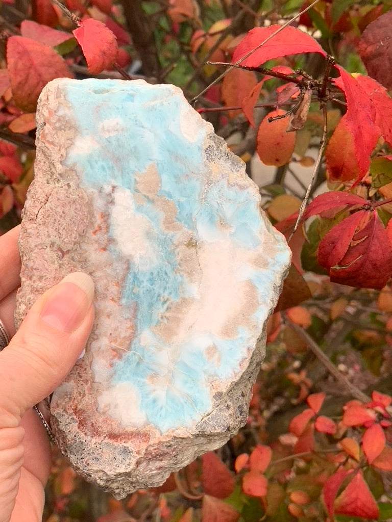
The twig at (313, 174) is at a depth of 26.8 cm.
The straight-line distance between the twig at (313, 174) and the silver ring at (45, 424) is 15.3 cm.
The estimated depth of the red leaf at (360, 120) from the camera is 24.4 cm.
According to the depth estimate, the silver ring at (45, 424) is 30.0 cm from the camera.
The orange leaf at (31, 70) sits 28.8 cm from the camera.
